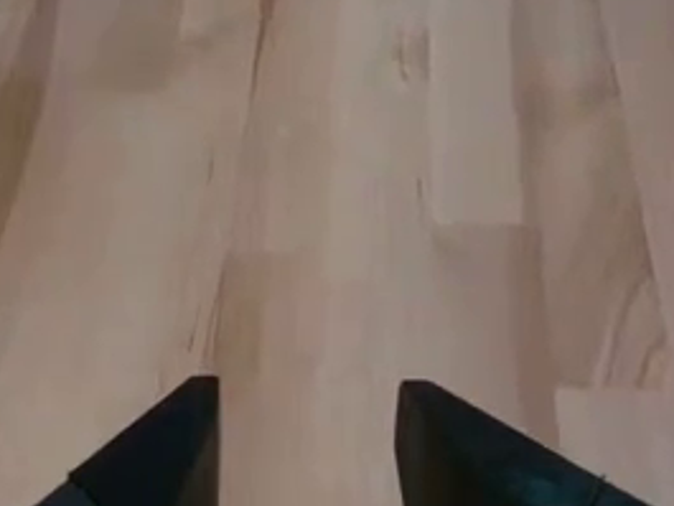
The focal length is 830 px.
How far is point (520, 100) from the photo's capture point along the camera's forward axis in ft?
1.432

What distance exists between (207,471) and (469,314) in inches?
11.24

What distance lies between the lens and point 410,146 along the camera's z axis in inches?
16.52

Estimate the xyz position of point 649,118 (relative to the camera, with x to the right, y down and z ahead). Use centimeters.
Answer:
(15.3, -6.6, 42.9)

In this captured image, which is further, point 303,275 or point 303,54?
point 303,54

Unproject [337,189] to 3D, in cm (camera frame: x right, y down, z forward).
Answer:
(-0.1, -3.1, 40.3)

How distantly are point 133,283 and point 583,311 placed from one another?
19.9 cm

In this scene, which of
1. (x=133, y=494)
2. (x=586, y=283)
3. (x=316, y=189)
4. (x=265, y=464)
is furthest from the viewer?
(x=316, y=189)

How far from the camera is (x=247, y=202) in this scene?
0.399m

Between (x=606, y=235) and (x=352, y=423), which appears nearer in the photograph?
(x=352, y=423)

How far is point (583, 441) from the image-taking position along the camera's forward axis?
0.333 m

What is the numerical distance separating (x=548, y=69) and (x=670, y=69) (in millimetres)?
61

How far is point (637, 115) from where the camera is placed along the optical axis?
0.430 m

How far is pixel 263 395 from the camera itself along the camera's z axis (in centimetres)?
34.1

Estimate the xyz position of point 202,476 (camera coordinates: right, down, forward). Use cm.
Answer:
(-1.4, 2.3, 8.2)

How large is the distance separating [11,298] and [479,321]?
0.692 ft

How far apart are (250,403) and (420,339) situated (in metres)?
0.078

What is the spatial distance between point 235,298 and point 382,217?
0.080 metres

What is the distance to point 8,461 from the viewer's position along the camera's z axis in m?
0.322

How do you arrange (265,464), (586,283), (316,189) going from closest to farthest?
1. (265,464)
2. (586,283)
3. (316,189)

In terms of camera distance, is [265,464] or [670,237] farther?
[670,237]

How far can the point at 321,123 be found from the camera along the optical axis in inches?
16.86

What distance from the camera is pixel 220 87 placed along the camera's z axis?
0.445 meters
